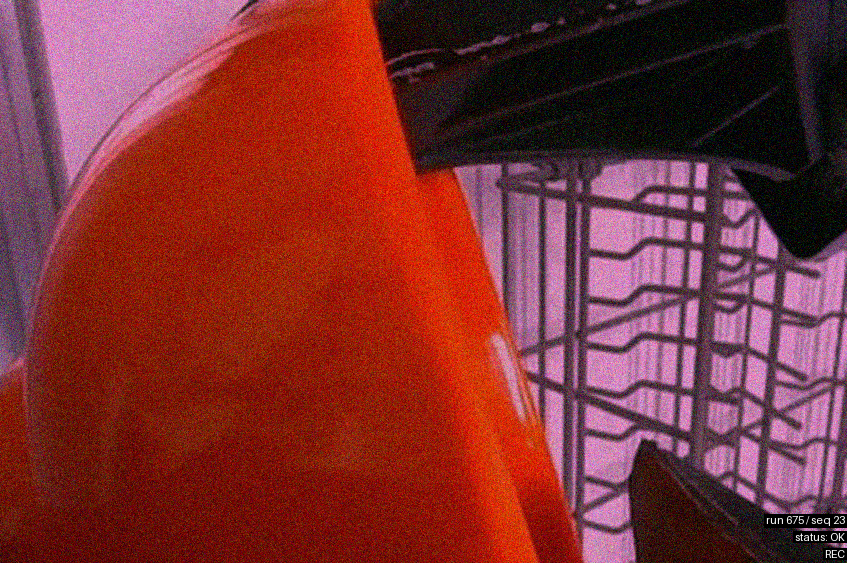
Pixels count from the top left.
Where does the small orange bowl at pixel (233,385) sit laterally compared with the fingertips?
Left: 8 mm.
